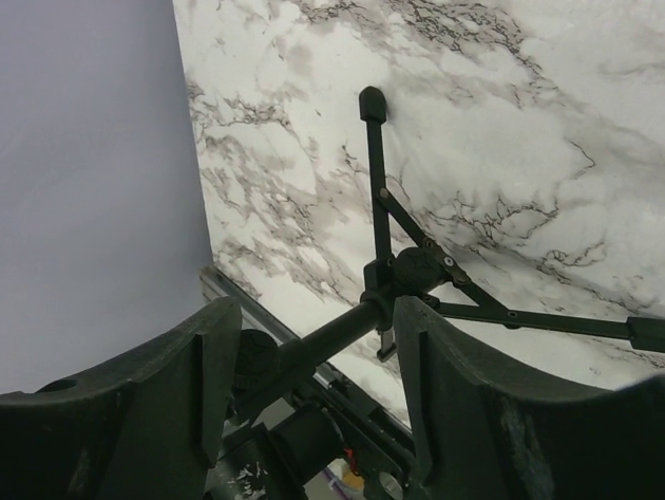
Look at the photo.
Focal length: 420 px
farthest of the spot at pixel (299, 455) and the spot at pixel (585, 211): spot at pixel (299, 455)
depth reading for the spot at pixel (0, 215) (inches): 16.3
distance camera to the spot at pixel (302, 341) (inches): 6.7
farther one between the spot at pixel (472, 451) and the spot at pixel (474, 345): spot at pixel (474, 345)
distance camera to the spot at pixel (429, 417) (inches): 3.8
